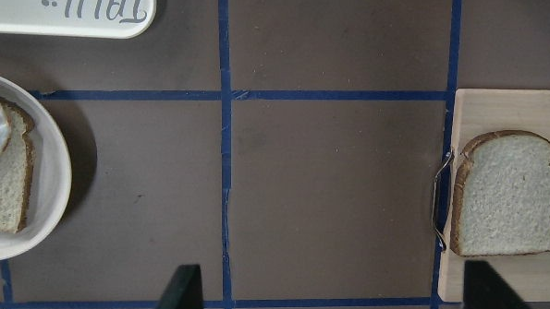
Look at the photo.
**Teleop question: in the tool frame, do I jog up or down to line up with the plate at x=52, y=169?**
Down.

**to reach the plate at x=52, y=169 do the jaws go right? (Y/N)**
N.

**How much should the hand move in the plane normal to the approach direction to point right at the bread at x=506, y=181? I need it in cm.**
Right by 20.2 centimetres, down by 4.1 centimetres.

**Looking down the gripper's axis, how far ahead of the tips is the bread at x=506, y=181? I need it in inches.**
11.1 inches.

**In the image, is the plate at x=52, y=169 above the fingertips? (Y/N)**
Y.

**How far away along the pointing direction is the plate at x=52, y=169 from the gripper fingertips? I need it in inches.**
11.2 inches.

